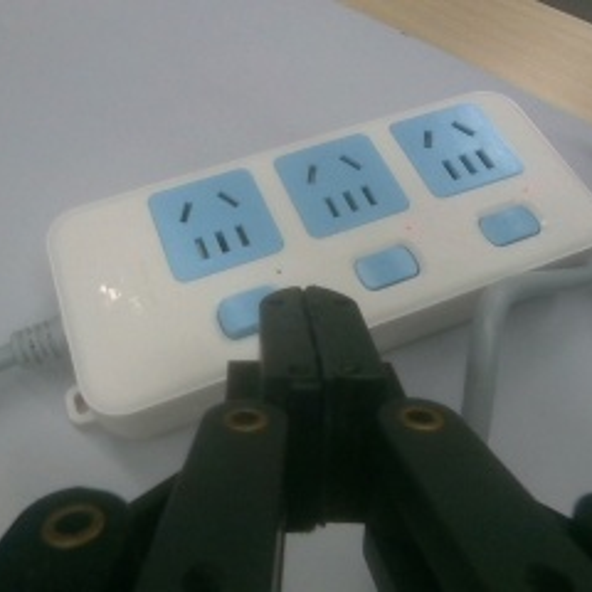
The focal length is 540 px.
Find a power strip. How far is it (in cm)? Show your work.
Location: (408, 208)
Edge pixels: (67, 335), (577, 179)
Apparent size = sqrt((577 - 67)**2 + (335 - 179)**2) = 533 px
Actual size ~ 16.4 cm
Depth = focal length * actual size / apparent size = 540 * 16.4 / 533 = 16.6 cm
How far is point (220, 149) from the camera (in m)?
0.219
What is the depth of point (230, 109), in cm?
22.9
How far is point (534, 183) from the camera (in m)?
0.170
